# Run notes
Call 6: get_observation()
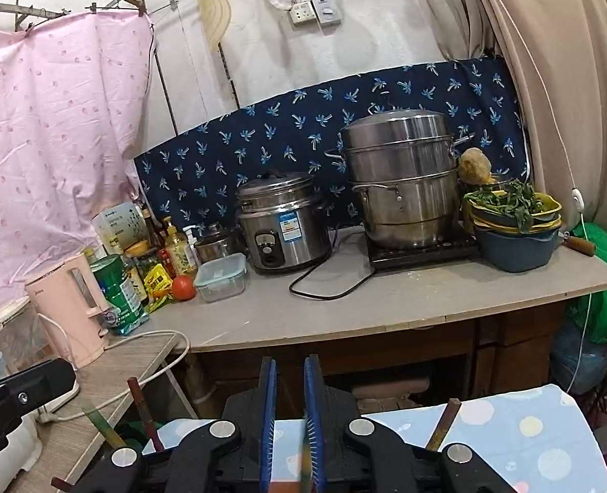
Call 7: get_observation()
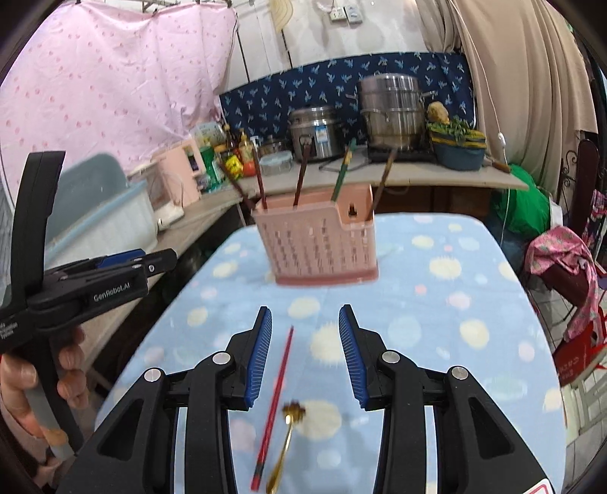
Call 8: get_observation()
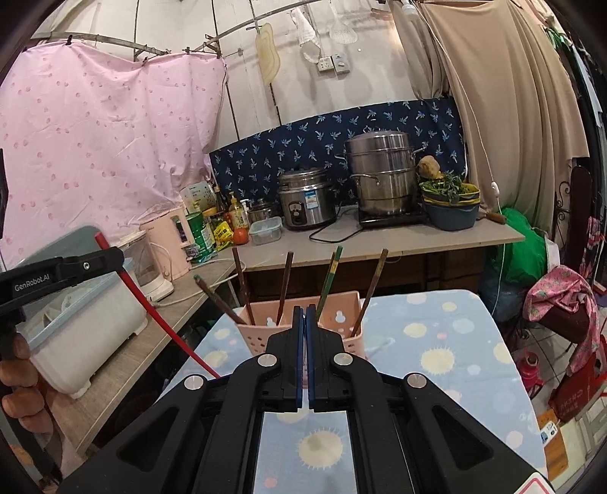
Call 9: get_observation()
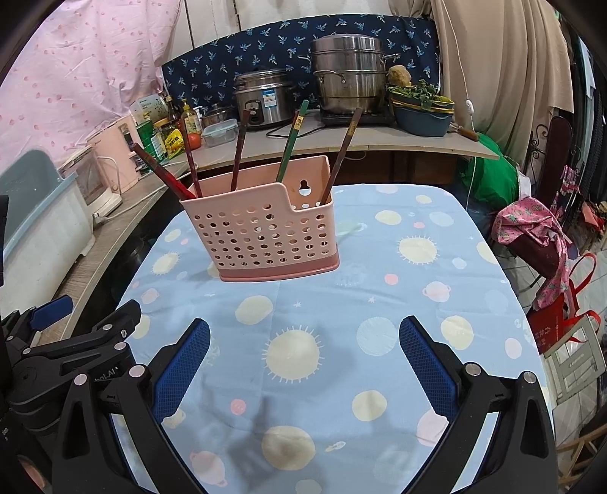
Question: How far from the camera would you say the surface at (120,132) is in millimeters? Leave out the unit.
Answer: 518

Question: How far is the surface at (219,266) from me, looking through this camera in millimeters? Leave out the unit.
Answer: 335

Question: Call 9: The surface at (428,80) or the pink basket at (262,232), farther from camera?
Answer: surface at (428,80)

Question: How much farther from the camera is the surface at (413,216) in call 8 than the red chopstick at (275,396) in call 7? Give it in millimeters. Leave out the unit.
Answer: 588

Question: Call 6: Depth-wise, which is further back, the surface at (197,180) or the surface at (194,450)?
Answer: surface at (197,180)

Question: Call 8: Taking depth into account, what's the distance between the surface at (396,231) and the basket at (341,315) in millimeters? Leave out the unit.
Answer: 574

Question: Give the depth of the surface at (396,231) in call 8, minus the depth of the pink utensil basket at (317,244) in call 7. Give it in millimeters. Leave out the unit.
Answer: 468

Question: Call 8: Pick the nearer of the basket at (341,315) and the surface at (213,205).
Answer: basket at (341,315)

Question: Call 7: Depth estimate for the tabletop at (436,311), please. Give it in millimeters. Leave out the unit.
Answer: 293

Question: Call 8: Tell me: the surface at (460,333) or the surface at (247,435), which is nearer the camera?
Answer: surface at (247,435)

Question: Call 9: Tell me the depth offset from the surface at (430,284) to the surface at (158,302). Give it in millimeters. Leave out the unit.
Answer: 49

